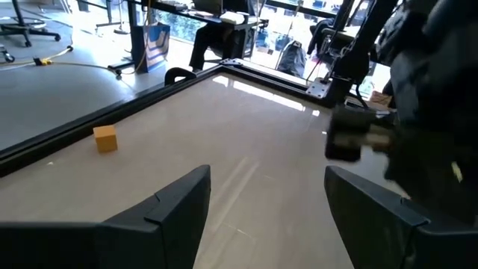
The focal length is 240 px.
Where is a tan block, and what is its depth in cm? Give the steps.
Pixel: (105, 131)
Opposite edges: (103, 126), (107, 151)
Size in the image = √((107 − 103)² + (151 − 126)²) = 25 px
Real size ≈ 4.2 cm
Distance = focal length × real size ÷ size in the image = 240 × 4.2 ÷ 25 = 40.3 cm
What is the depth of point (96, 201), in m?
0.321
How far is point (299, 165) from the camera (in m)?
0.458
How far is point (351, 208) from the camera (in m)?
0.085
